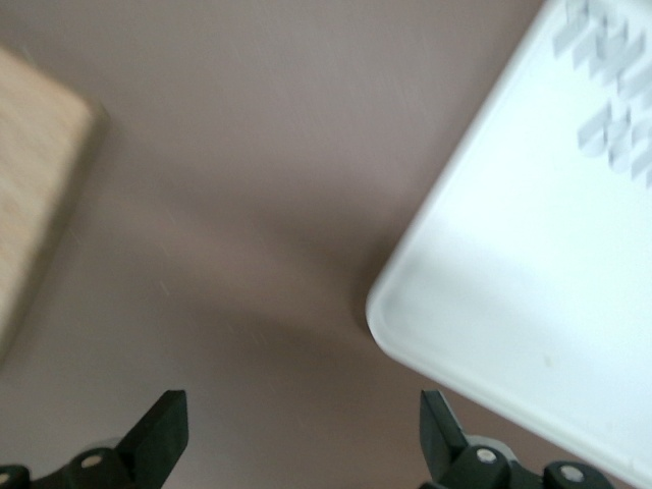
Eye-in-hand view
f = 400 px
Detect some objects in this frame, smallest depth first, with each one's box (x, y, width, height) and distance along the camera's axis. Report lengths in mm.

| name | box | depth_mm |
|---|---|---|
| wooden block | [0, 48, 105, 312] | 254 |
| white plastic container | [368, 0, 284, 488] | 273 |

